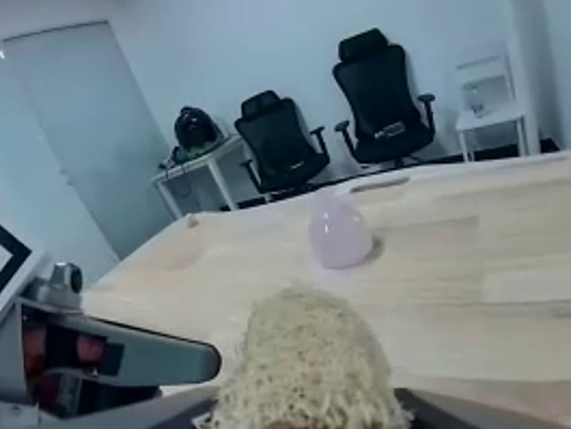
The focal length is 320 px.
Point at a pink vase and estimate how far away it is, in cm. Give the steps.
Pixel: (343, 240)
Edge pixels: (311, 241), (361, 216)
Apparent span = √((361 − 311)² + (241 − 216)²) = 56 px
Physical span ≈ 6.9 cm
Depth = focal length × physical span / apparent span = 320 × 6.9 / 56 = 39.4 cm
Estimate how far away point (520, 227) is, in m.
0.325
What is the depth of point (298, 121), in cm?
247.6
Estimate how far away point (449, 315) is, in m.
0.264
